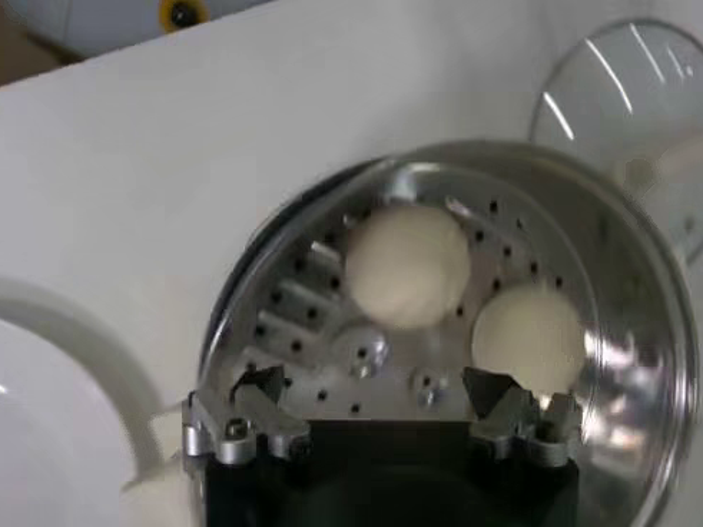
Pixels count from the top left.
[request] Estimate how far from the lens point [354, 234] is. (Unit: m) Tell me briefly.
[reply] I'd estimate 0.288 m.
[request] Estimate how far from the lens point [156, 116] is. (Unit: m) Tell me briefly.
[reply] I'd estimate 0.389 m.
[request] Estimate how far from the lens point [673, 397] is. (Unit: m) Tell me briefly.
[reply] I'd estimate 0.291 m.
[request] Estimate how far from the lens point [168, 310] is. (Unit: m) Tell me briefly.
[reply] I'd estimate 0.406 m.
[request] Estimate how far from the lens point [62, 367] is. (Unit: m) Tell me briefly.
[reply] I'd estimate 0.361 m.
